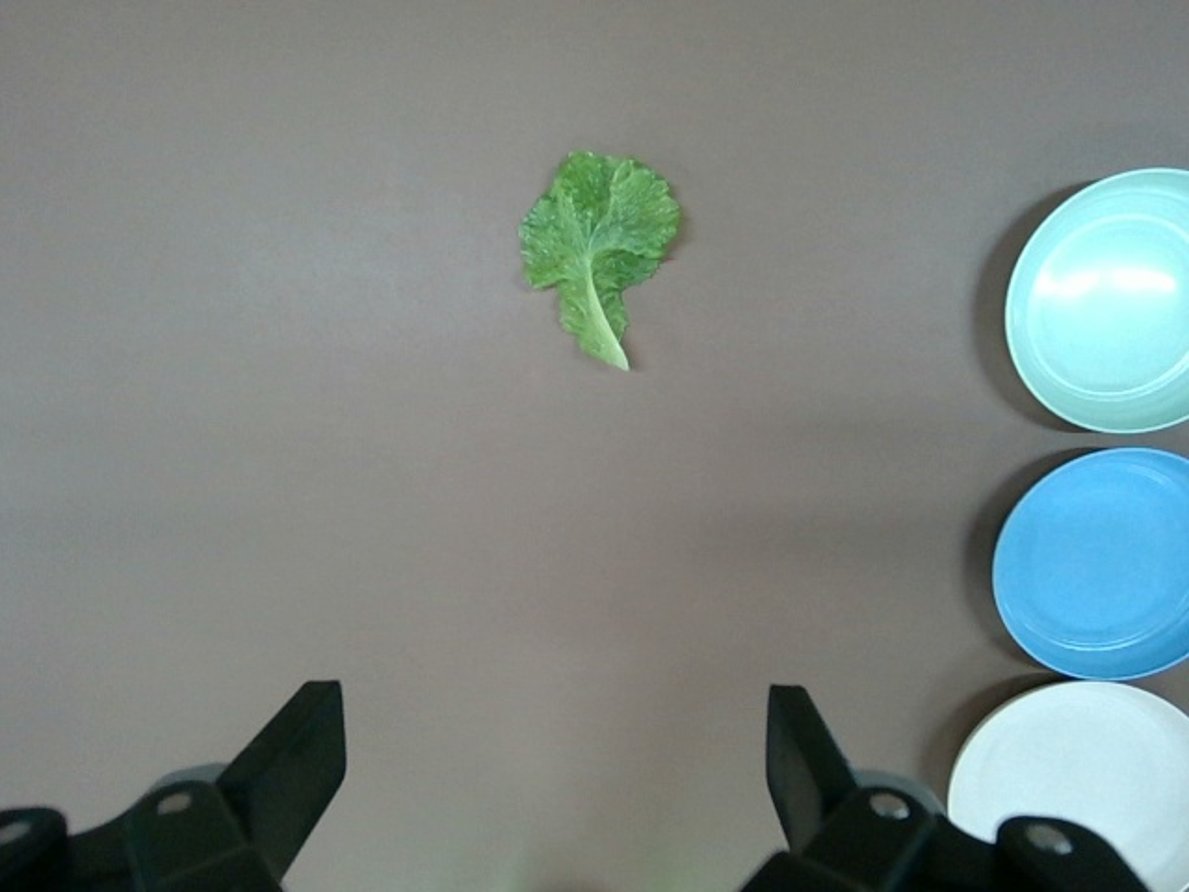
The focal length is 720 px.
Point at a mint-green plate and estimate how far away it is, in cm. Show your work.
Location: (1100, 279)
Endpoints: (1097, 183), (1097, 430)
Span in pixels = 430 - 183 = 247 px
Physical span ≈ 18.8 cm
Depth = focal length * physical span / span in pixels = 720 * 18.8 / 247 = 54.8 cm
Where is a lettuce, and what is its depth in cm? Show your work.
Location: (601, 231)
Endpoints: (563, 326), (623, 158)
Span in pixels = sqrt((623 - 563)^2 + (326 - 158)^2) = 178 px
Physical span ≈ 14.0 cm
Depth = focal length * physical span / span in pixels = 720 * 14.0 / 178 = 56.6 cm
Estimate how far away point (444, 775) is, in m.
0.675
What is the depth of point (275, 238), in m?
0.598
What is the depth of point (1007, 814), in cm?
63.7
